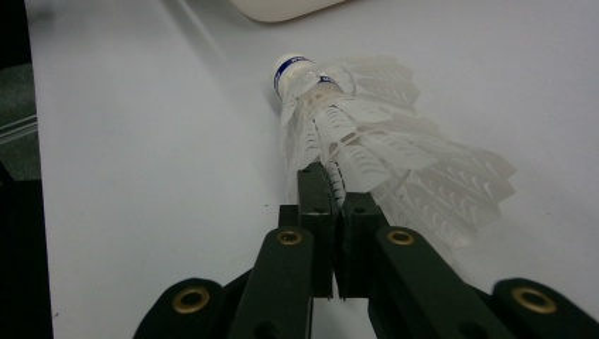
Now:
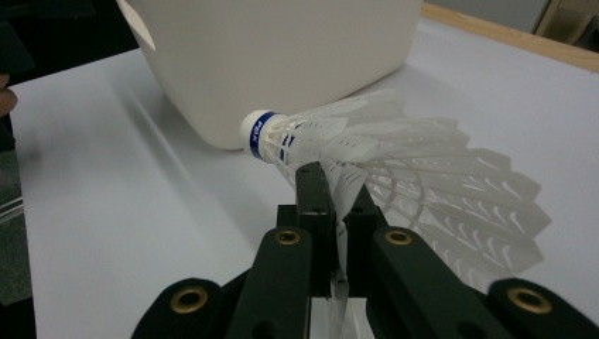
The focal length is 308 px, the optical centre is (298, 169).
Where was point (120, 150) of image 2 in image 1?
[140, 17]
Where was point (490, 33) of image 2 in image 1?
out of view
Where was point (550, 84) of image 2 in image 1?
out of view
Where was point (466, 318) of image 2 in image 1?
on the gripper
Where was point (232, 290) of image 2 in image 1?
on the gripper
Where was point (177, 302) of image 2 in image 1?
on the gripper
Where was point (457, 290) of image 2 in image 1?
on the gripper
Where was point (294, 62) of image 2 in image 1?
out of view
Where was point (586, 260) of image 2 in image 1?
out of view
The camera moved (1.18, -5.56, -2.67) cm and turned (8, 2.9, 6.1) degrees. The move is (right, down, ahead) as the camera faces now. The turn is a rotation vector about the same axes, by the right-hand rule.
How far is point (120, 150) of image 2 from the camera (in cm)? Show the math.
Same point in image 1: (140, 17)
Lens distortion: small
Without the rotation = (140, 17) rotated by (-8, -2.9, -6.1) degrees = (116, 81)
Disparity in y = 81 - 150 = -69 px
Pixels from centre = 81 - 169 = -88 px
Depth = (focal length × move down - pixels from centre × move ahead) / disparity = (308 × (-5.56) - (-88) × (-2.67)) / (-69) = (-1712.48 - 234.96) / (-69) = -1947.44 / (-69) = 28.2 cm
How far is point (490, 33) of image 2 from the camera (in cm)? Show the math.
Same point in image 1: out of view, so can't triangulate
Depth ≈ 42.4 cm
